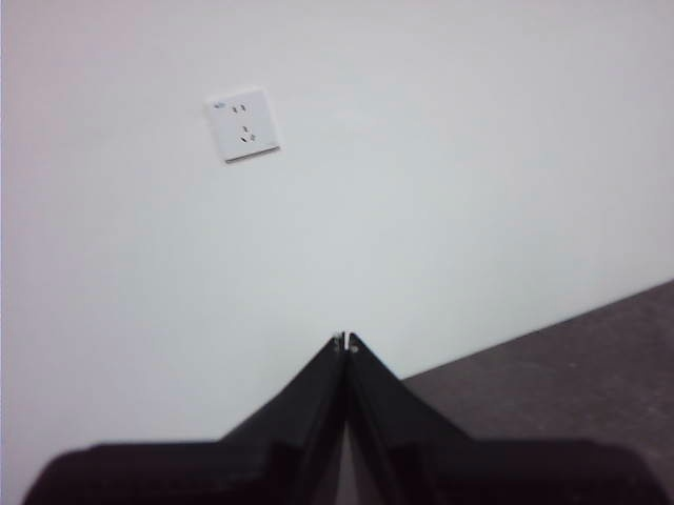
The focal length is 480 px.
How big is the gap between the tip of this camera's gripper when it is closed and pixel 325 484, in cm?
3.9

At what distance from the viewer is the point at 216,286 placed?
76.1 cm

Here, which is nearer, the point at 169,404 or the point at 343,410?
the point at 343,410

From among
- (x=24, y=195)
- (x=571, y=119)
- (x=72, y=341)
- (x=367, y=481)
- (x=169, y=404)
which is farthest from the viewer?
(x=571, y=119)

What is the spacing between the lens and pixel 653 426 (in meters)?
0.67

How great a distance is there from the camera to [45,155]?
0.65 m

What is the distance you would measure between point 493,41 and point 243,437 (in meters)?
0.83

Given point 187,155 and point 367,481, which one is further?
point 187,155

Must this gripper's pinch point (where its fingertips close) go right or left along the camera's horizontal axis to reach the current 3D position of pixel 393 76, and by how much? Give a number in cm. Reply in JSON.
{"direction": "right", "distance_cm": 7.6}

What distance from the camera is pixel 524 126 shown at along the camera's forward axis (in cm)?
83.2

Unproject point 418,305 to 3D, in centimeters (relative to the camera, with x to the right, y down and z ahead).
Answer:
(13.5, 9.6, 87.5)

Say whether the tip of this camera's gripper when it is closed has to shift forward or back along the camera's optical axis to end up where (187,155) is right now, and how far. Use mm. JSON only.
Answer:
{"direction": "forward", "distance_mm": 565}

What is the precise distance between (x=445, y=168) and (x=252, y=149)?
0.33 m

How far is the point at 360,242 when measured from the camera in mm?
807

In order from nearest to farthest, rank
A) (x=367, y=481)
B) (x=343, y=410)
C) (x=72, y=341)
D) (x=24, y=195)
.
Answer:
1. (x=367, y=481)
2. (x=343, y=410)
3. (x=24, y=195)
4. (x=72, y=341)

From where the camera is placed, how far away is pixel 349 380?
11.1cm

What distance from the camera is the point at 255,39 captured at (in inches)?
26.72

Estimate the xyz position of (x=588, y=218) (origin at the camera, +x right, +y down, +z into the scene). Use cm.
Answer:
(46.6, -6.7, 92.1)

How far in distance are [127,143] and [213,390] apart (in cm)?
41.8

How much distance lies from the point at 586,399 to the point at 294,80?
2.174 ft

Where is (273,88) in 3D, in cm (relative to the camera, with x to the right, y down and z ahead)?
(-10.5, -24.1, 70.3)

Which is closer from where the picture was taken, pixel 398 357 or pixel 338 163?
pixel 338 163

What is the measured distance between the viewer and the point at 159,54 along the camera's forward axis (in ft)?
2.15

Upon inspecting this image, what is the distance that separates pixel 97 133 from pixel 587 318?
934 millimetres

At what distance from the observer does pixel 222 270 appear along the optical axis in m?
0.76

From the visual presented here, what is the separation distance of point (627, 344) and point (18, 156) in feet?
3.31

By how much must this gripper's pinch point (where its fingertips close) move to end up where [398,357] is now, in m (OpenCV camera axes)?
(0.101, 0.169, 0.763)
